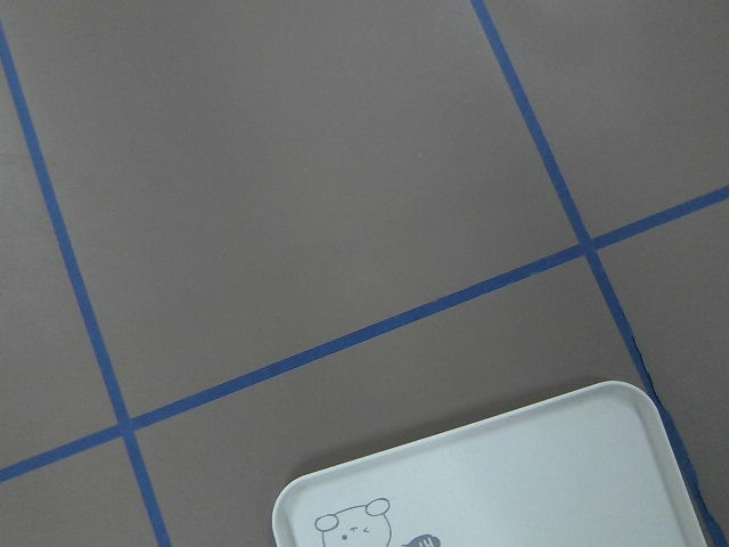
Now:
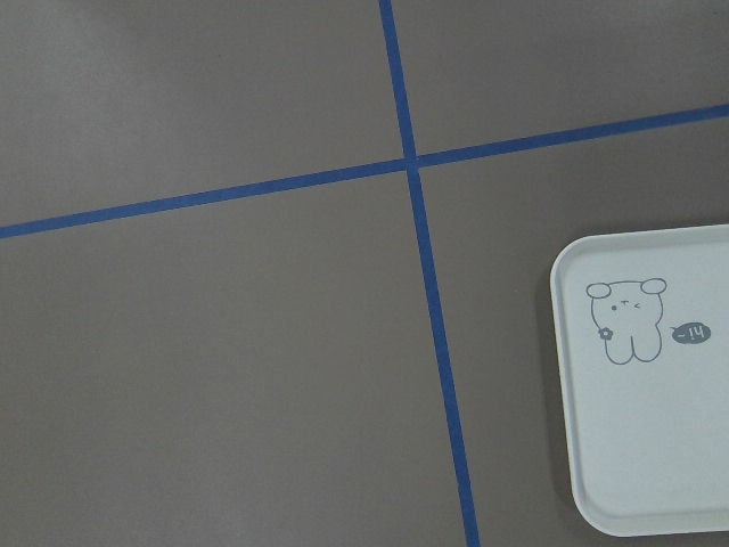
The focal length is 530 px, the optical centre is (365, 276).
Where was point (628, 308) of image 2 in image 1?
[357, 534]
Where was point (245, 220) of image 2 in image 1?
out of view
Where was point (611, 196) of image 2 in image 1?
[323, 423]
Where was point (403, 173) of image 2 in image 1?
[120, 440]
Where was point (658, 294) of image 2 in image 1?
[384, 514]
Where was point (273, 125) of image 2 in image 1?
out of view
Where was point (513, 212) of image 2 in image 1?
[233, 459]
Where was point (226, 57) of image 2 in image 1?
out of view
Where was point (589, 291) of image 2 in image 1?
[318, 525]
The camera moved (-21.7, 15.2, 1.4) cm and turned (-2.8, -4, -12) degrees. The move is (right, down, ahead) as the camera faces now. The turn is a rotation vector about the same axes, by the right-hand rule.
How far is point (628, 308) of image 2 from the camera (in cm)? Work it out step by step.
Match in image 1: (357, 534)
Lens distortion: small
Corrected for the turn = (357, 534) rotated by (2.8, 4, 12) degrees = (344, 499)
Parallax in x = 344 - 628 = -284 px
Pixels from centre = 344 - 365 = -21 px
Depth = (focal length × move right - pixels from centre × move ahead) / parallax = (530 × (-21.7) - (-21) × 1.4) / (-284) = (-11501 - (-29.4)) / (-284) = -11471.6 / (-284) = 40.4 cm
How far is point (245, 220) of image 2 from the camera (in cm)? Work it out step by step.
Match in image 1: out of view, so can't triangulate
Depth by eye ≈ 43.4 cm
